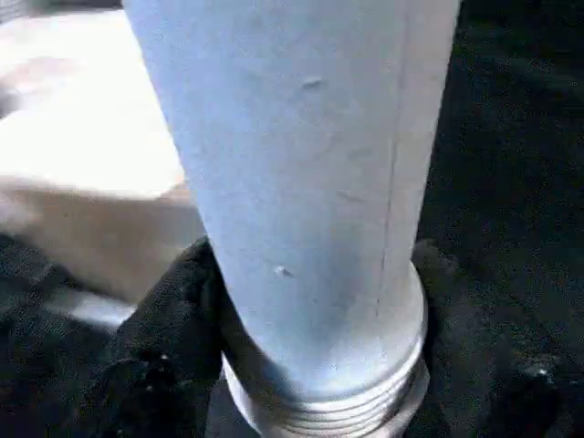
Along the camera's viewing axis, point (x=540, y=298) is 16.8 cm out.
